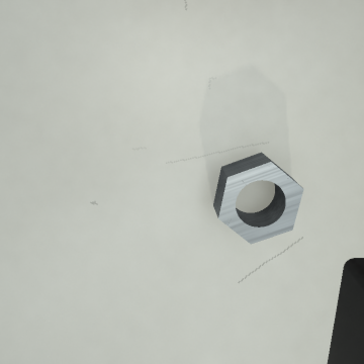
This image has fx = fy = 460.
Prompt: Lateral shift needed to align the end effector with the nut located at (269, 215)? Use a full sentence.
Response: With respect to the gripper tips, the lateral displacement of the nut located at (269, 215) is 0.054 metres to the right.

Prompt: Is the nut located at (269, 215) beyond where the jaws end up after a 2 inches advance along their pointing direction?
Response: yes

